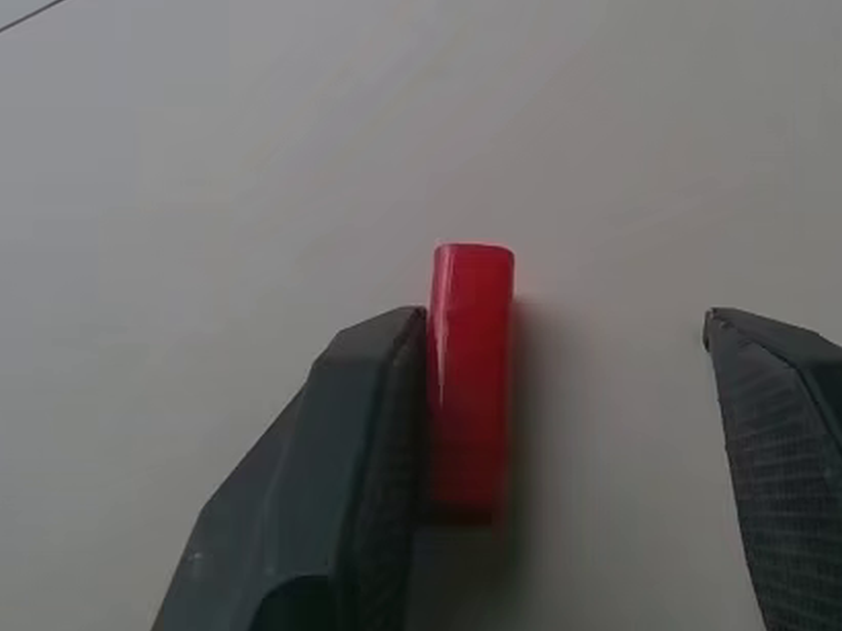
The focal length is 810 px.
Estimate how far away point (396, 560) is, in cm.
7.7
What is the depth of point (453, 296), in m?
0.099
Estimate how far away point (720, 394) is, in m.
0.097
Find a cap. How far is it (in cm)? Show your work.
Position in the image: (468, 377)
Edges: (470, 244), (470, 523)
Size in the image = 523 − 244 = 279 px
Physical size ≈ 3.4 cm
Depth = focal length × physical size / size in the image = 810 × 3.4 / 279 = 9.9 cm
